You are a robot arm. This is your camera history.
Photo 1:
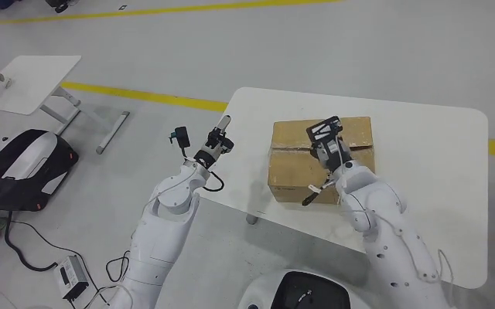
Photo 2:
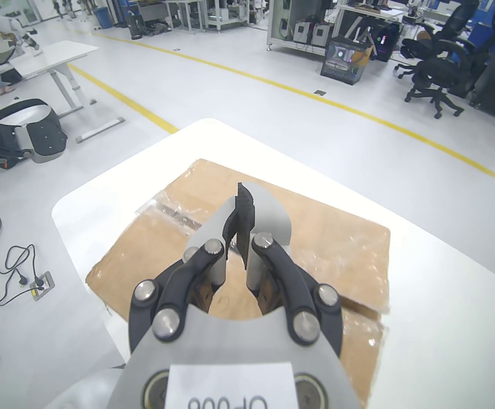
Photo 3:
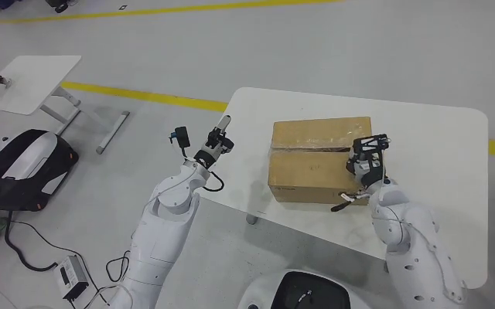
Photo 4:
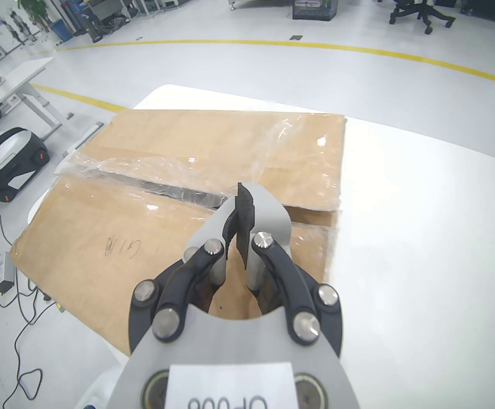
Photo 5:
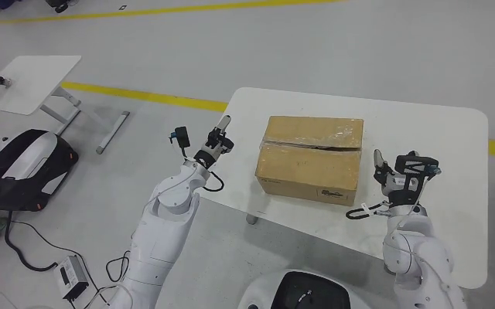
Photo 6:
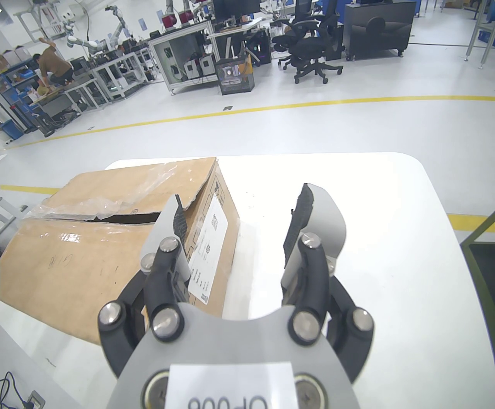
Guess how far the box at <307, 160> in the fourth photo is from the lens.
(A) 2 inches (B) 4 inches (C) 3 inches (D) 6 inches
(D) 6 inches
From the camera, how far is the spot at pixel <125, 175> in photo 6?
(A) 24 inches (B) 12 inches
(B) 12 inches
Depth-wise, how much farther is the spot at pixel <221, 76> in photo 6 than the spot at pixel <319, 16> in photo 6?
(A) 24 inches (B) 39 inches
(A) 24 inches
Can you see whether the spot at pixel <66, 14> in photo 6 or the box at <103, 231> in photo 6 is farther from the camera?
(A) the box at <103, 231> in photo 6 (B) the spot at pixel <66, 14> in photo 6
(B) the spot at pixel <66, 14> in photo 6
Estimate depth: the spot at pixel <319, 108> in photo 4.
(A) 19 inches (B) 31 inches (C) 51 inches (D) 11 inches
(C) 51 inches
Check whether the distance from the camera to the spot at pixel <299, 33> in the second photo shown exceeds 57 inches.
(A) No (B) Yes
(B) Yes
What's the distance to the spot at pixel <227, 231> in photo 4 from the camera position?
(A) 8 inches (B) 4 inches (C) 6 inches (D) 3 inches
(B) 4 inches
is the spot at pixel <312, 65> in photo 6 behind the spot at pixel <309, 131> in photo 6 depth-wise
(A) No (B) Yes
(B) Yes
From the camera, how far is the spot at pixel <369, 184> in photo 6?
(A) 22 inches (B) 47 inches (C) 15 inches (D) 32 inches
(C) 15 inches
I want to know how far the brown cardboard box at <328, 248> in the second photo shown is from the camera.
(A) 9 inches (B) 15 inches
(A) 9 inches
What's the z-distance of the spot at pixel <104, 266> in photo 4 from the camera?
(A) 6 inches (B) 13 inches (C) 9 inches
(A) 6 inches
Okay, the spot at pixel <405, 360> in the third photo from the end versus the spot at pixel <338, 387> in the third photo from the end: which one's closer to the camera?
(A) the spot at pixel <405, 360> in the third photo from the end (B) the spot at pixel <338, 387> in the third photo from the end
(B) the spot at pixel <338, 387> in the third photo from the end
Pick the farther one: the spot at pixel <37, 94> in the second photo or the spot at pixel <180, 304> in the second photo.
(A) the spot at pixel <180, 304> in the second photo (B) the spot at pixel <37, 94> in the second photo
(B) the spot at pixel <37, 94> in the second photo
